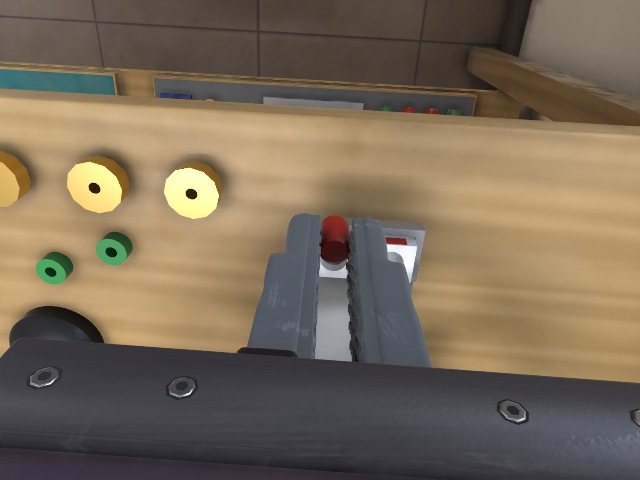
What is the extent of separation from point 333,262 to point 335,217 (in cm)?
1.8

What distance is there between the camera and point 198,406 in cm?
6.6

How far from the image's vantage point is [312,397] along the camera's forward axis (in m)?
0.069

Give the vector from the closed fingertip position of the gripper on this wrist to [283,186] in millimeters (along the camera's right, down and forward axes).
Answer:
(-23, -27, 63)

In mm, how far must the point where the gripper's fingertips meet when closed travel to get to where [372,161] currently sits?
70

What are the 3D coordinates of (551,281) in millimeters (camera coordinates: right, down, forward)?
(125, 22, 247)

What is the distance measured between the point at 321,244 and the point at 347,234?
0.43 inches

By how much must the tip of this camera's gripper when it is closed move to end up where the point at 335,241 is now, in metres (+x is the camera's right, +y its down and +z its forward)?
(0.000, 0.000, -0.010)

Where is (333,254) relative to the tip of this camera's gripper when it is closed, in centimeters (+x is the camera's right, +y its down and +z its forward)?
(-0.1, 0.5, -0.8)

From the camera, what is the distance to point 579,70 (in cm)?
64.5

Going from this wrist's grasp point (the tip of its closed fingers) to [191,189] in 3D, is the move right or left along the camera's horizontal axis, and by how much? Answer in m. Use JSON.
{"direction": "left", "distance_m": 0.068}

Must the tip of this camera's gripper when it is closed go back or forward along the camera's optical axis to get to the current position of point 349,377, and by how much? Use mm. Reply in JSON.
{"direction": "back", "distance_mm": 90}

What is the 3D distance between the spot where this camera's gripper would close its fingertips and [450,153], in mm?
87

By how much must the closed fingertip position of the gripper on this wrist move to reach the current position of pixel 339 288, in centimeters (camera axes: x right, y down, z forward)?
(0.4, 2.2, 5.1)

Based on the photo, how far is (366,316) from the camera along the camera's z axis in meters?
0.110

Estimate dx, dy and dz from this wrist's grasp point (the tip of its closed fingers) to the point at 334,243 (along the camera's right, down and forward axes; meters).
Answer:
(0.000, 0.001, -0.010)

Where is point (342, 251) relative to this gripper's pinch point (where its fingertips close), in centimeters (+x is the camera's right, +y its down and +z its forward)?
(0.3, 0.4, -0.8)

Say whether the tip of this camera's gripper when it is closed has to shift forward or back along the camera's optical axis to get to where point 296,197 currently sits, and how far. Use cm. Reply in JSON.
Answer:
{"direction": "forward", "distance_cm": 6.5}

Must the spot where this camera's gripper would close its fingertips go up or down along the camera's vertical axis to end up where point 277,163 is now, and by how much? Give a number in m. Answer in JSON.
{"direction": "up", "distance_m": 0.037}
